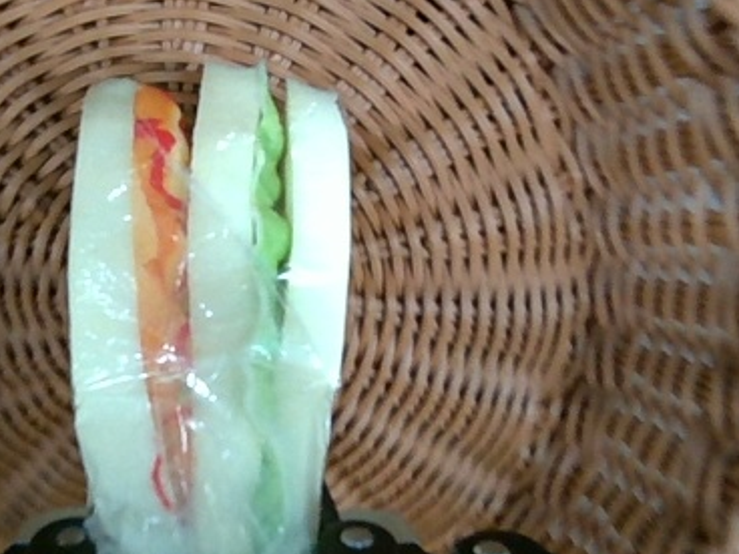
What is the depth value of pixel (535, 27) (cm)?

19 centimetres

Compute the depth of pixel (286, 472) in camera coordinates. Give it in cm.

14 centimetres

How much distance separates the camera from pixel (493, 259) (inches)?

8 inches

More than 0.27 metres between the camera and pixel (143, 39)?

no

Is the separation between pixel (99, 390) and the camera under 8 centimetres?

no

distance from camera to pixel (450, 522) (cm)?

23 centimetres

